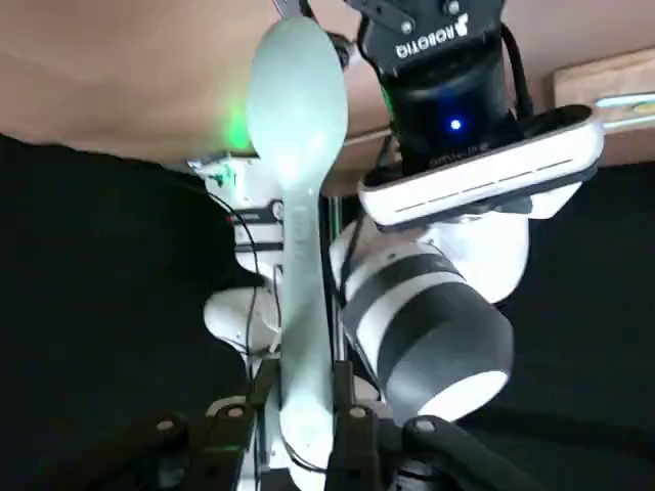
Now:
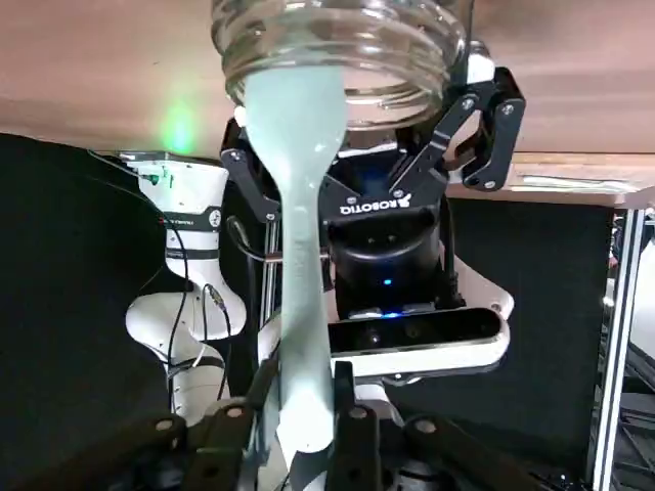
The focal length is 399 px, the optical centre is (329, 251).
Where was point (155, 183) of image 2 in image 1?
[220, 183]
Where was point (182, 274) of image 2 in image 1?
[252, 267]
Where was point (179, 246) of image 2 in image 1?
[248, 240]
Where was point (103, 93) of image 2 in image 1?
[164, 60]
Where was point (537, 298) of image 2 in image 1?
[638, 268]
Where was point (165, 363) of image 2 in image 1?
[243, 353]
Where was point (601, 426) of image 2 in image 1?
out of view
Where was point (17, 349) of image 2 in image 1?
[113, 345]
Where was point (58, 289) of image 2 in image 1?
[144, 290]
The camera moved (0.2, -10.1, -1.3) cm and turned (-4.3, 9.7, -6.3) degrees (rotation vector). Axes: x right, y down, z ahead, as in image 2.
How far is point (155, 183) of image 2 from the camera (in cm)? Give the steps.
Match in image 1: (220, 183)
Lens distortion: small
Without the rotation = (220, 183) rotated by (4.3, -9.7, 6.3) degrees = (151, 130)
Shift in y = 130 - 183 = -53 px
Pixels from centre = 130 - 251 = -121 px
Depth = (focal length × move down - pixels from centre × move ahead) / shift = (399 × (-10.1) - (-121) × (-1.3)) / (-53) = (-4029.9 - 157.3) / (-53) = -4187.2 / (-53) = 79.0 cm
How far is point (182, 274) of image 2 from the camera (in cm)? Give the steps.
Match in image 1: (252, 267)
Lens distortion: small
Without the rotation = (252, 267) rotated by (4.3, -9.7, 6.3) degrees = (179, 224)
Shift in y = 224 - 274 = -50 px
Pixels from centre = 224 - 251 = -27 px
Depth = (focal length × move down - pixels from centre × move ahead) / shift = (399 × (-10.1) - (-27) × (-1.3)) / (-50) = (-4029.9 - 35.1) / (-50) = -4065 / (-50) = 81.3 cm
